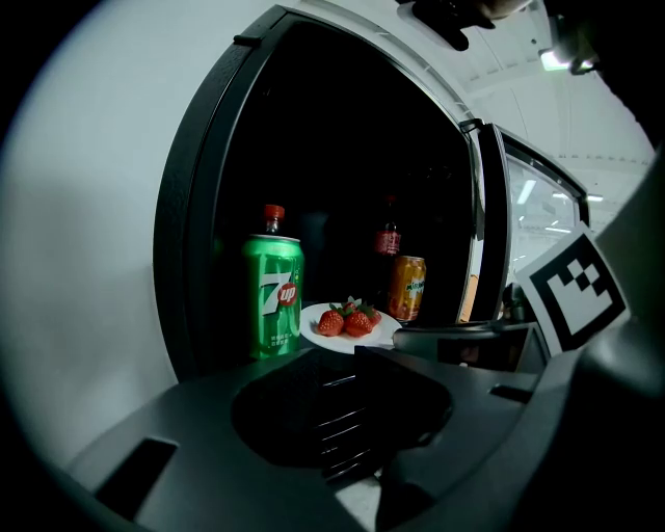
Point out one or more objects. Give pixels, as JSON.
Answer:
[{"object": "open fridge", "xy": [94, 207]}, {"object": "glass door", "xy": [530, 207]}]

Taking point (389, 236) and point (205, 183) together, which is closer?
point (205, 183)

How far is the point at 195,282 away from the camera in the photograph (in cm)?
6.7

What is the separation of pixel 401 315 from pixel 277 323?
20.4 centimetres

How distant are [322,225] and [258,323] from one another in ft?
0.840

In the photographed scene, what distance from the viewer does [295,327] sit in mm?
140

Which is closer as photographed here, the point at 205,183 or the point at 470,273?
the point at 205,183

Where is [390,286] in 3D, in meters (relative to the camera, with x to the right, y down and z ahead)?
(0.100, 0.035, 0.267)

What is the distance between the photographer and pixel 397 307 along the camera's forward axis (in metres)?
0.249

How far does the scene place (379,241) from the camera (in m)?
0.296

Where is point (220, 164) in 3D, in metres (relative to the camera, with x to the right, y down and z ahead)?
(-0.058, -0.053, 0.063)

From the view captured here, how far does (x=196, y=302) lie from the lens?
6.8 centimetres

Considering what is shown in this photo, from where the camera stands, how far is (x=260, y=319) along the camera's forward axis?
4.56 inches

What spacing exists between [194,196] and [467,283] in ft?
1.130

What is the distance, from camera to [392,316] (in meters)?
0.255

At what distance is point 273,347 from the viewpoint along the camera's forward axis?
12.3 cm

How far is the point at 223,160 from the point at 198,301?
76 mm
